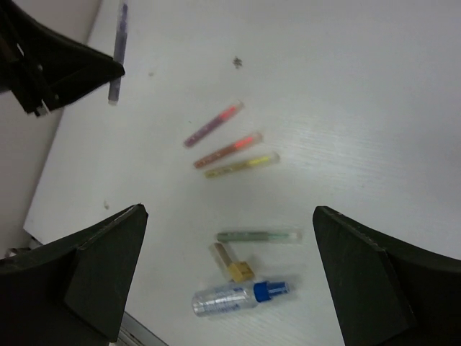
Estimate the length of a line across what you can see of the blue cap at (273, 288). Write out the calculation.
Real size ≈ 4.1 cm
Endpoints: (254, 293), (287, 285)
Apparent size = sqrt((287 - 254)^2 + (293 - 285)^2) = 34 px
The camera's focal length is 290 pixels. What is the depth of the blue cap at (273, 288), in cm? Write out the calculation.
Distance from the camera = focal length * real size / apparent size = 290 * 4.1 / 34 = 35.0 cm
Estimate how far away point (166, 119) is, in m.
0.506
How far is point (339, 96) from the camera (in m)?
0.354
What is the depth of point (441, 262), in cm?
7.3
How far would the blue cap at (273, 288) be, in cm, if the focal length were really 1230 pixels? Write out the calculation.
Distance from the camera = focal length * real size / apparent size = 1230 * 4.1 / 34 = 148.3 cm
